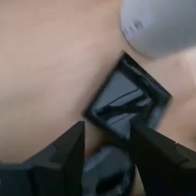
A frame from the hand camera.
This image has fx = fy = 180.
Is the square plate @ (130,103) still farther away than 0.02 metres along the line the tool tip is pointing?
yes
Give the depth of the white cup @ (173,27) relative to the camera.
Somewhere near 0.118 metres.
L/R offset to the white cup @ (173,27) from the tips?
Roughly 0.044 metres right.
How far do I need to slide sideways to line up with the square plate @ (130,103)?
For the square plate @ (130,103): 0.021 metres right.
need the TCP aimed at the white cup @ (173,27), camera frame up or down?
Up in the wrist-cam view.
